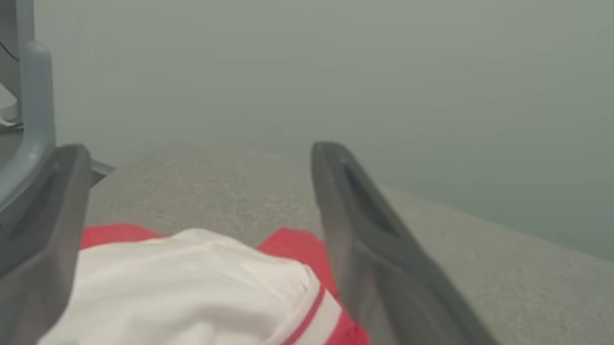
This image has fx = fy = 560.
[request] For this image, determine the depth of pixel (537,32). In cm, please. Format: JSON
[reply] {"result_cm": 55.6}
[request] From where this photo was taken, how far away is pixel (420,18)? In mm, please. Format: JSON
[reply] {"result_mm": 566}
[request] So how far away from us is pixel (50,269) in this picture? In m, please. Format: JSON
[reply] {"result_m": 0.078}
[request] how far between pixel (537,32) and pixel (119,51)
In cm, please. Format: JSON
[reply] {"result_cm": 45.4}
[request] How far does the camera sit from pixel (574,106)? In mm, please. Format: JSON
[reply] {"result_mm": 591}
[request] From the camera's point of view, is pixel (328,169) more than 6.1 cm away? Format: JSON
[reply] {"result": true}
